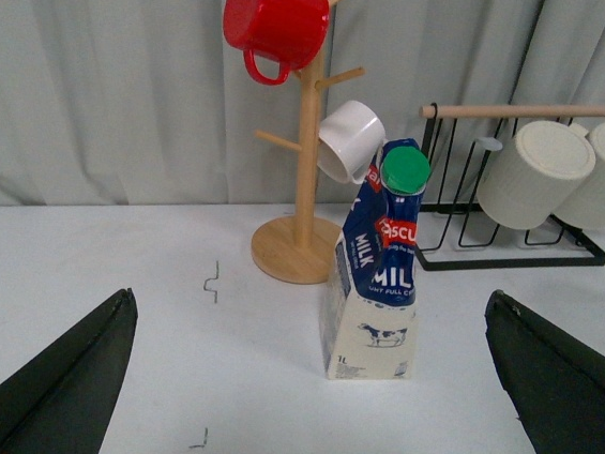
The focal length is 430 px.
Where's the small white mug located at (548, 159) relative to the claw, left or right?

It's right for the small white mug located at (548, 159).

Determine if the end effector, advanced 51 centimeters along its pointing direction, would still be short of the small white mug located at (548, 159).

No

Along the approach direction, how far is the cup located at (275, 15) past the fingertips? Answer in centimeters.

Around 28.6 centimeters forward.

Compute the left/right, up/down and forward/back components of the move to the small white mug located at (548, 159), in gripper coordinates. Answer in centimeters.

The fingertips will meet the small white mug located at (548, 159) after a gripper-frame move of 26.4 centimeters to the right, 9.7 centimeters down and 29.6 centimeters forward.

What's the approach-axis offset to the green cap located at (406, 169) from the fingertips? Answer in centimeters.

Close to 16.9 centimeters.

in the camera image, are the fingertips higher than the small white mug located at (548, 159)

No.

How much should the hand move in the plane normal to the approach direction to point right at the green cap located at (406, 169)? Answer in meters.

To line the gripper up with the green cap located at (406, 169) in its own frame, it should move 0.082 meters to the right and 0.048 meters down.

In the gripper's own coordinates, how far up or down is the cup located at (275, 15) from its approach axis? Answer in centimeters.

The gripper's vertical error to the cup located at (275, 15), expressed in its own frame, is 3.0 centimeters up.

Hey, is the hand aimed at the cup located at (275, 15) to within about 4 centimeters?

Yes

